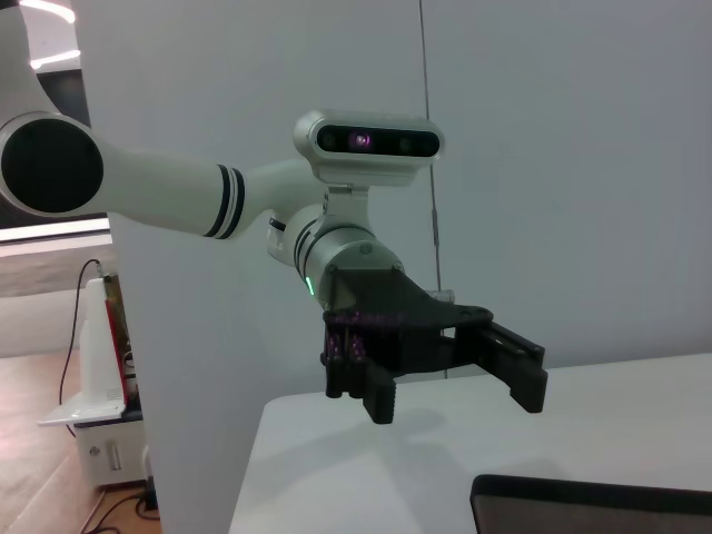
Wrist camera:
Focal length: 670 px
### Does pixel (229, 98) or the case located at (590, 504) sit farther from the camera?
Pixel (229, 98) is the farther one.

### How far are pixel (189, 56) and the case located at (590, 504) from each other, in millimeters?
Estimated: 617 millimeters.

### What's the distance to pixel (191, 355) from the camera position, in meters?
It's 0.863 meters away.

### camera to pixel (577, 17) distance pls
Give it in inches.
Close to 30.2 inches.

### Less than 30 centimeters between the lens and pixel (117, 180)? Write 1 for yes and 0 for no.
0

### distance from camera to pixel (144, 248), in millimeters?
Looks like 829 millimeters.

